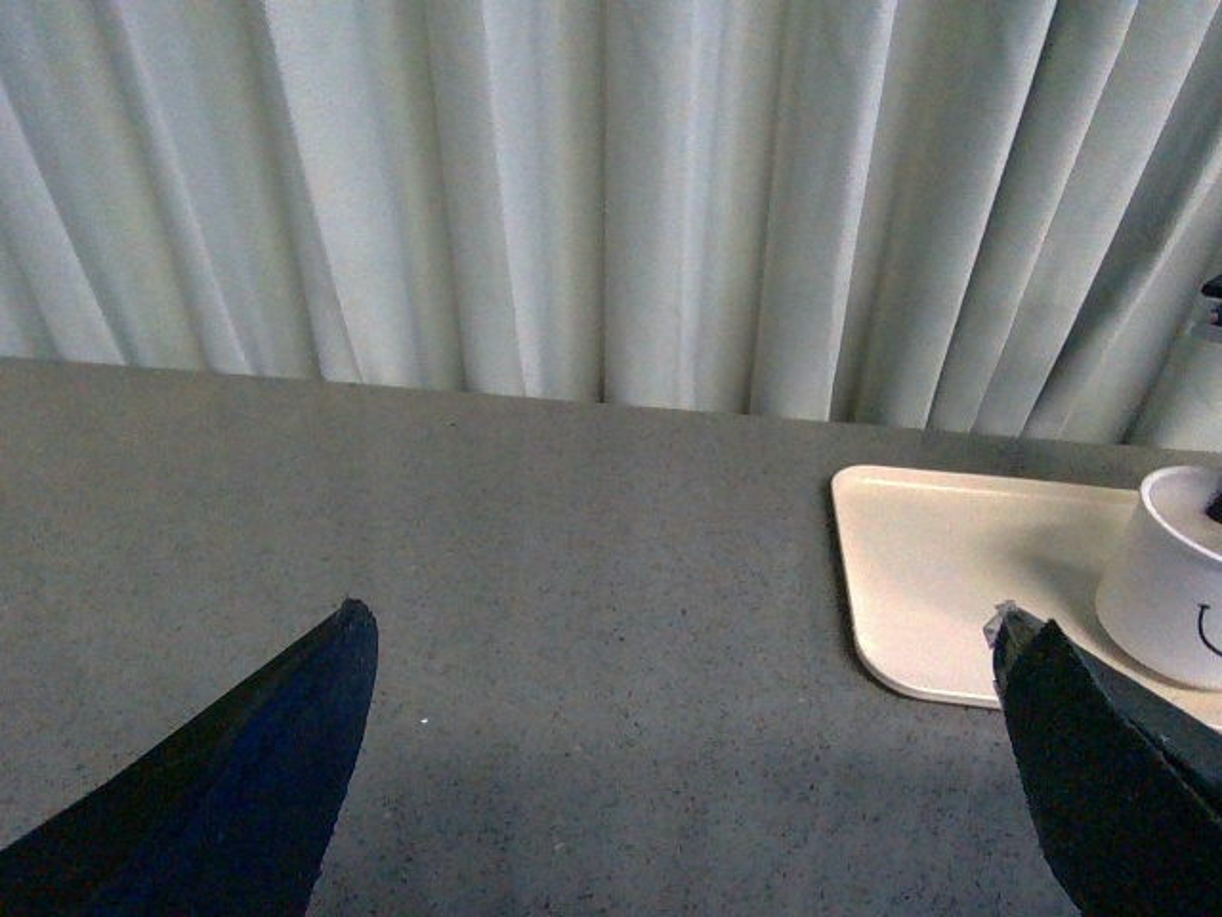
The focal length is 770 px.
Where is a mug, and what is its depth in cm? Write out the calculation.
Pixel: (1167, 602)
Edges: (1158, 470), (1158, 673)
Span in pixels = 673 - 470 = 203 px
True span ≈ 10.9 cm
Depth = focal length · true span / span in pixels = 770 · 10.9 / 203 = 41.3 cm
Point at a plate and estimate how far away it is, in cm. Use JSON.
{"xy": [934, 574], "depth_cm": 49.3}
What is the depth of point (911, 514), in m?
0.552
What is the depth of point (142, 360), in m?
0.751
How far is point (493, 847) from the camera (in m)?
0.324
